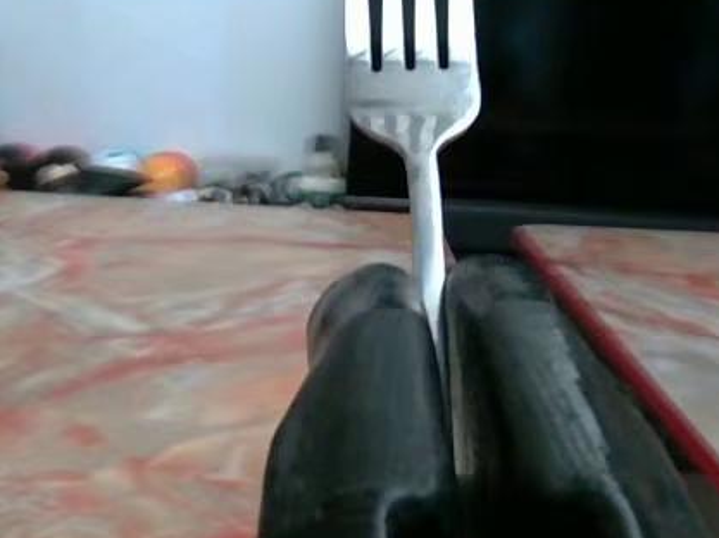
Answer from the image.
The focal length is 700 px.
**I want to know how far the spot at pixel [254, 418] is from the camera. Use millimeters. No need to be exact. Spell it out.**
four hundred nine millimetres

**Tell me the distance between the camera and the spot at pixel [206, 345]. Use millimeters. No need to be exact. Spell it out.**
four hundred ninety-four millimetres

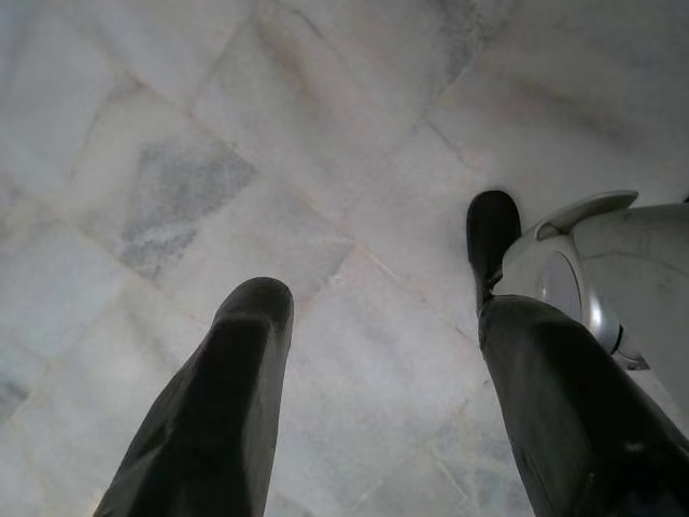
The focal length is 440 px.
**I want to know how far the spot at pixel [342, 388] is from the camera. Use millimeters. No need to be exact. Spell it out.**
six hundred fifty-six millimetres

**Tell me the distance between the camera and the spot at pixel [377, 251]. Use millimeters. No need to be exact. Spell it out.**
six hundred twenty-five millimetres

